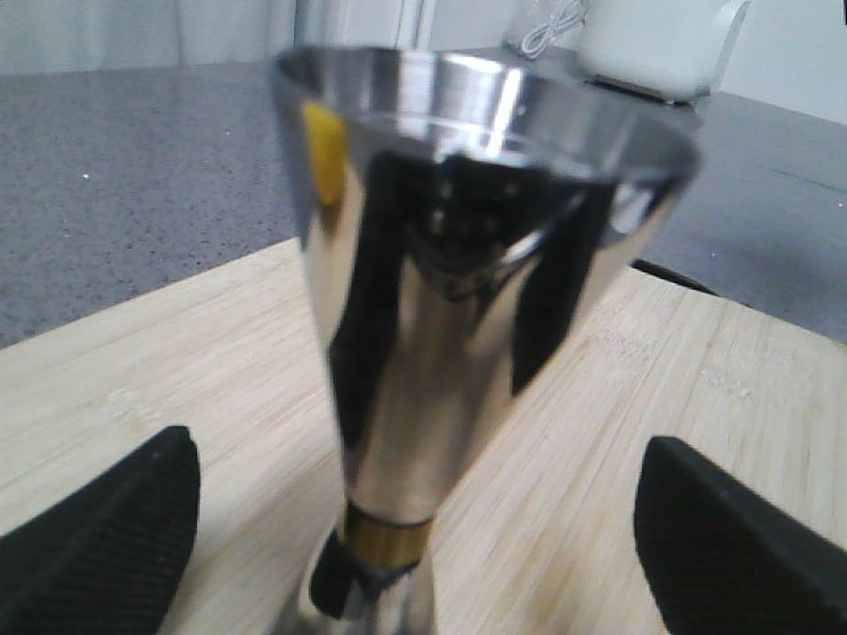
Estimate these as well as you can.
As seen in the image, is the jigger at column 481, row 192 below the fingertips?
No.
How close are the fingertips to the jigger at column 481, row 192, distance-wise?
Approximately 7.5 centimeters.
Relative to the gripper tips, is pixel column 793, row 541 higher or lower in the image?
Lower.
